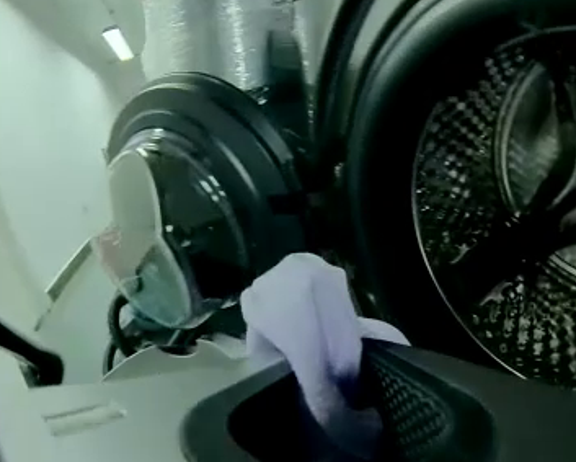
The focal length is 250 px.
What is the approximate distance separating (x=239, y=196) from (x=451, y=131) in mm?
378

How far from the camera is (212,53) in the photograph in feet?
1.335

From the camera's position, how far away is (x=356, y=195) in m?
0.254

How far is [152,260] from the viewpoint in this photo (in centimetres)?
31.2

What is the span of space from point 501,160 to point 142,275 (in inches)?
28.56

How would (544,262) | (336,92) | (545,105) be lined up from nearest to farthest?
(336,92), (545,105), (544,262)

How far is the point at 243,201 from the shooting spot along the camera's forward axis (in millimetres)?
320

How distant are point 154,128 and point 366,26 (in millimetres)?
317

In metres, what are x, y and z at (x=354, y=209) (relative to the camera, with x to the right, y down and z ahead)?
(0.074, -0.024, 0.268)

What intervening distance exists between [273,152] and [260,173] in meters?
0.030

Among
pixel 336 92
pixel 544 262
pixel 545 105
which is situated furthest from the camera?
pixel 544 262

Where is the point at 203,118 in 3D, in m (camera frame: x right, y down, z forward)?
(-0.110, -0.138, 0.298)

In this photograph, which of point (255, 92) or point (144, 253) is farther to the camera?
point (255, 92)

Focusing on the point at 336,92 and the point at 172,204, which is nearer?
the point at 336,92

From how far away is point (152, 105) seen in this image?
0.327m

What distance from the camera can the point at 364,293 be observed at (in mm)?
326

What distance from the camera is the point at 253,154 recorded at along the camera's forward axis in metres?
0.290

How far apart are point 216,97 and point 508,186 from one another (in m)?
0.610

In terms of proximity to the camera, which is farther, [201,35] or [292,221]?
[201,35]

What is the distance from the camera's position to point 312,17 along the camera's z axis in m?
0.186

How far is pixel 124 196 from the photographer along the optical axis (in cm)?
32.3

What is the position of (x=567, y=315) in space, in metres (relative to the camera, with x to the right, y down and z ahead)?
(0.499, 0.170, 0.260)

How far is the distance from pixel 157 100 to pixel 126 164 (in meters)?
0.097
